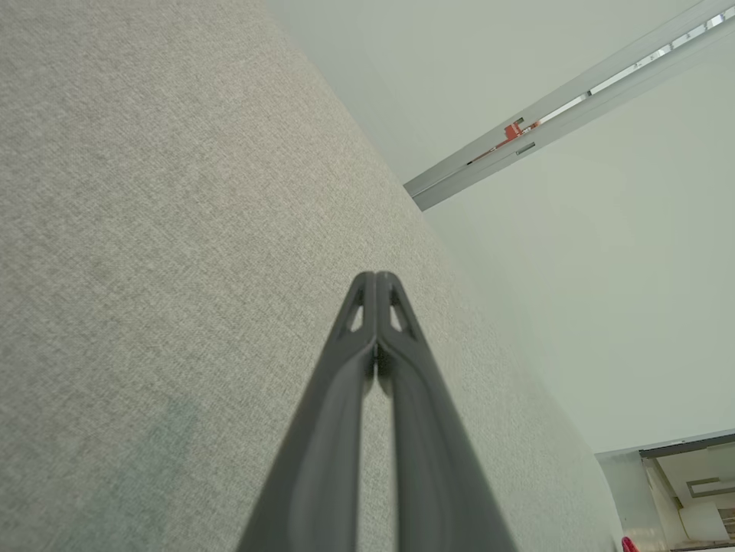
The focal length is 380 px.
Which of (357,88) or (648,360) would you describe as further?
(648,360)

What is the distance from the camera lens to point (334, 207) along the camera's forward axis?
0.29 metres

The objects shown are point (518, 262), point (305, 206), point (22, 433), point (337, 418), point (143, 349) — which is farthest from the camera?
point (518, 262)

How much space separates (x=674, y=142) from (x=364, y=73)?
21.03 inches

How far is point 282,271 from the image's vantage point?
0.21m

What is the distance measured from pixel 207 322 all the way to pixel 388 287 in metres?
0.11

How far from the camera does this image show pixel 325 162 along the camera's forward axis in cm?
30.4

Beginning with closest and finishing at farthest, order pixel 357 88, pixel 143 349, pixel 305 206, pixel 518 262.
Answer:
pixel 143 349 < pixel 305 206 < pixel 357 88 < pixel 518 262

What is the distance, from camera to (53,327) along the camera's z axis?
12.5cm

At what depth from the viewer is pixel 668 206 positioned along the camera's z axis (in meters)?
0.66

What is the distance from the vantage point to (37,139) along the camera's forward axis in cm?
14.1

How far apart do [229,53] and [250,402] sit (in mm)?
245

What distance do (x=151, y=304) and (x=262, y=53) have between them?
251 mm

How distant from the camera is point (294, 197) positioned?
252mm

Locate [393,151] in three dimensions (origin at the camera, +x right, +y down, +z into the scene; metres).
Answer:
(0.051, -0.244, 0.722)

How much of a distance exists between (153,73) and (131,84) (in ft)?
0.06

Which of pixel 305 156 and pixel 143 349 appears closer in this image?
pixel 143 349

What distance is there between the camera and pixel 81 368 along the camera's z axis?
12.8 cm

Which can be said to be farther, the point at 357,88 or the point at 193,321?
the point at 357,88

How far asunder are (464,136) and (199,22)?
1.715ft

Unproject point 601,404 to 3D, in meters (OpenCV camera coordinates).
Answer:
(0.600, 0.329, 0.963)

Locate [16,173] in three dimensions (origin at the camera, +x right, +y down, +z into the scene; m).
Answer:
(-0.131, -0.038, 0.132)

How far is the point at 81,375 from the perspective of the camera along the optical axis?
12.8 centimetres
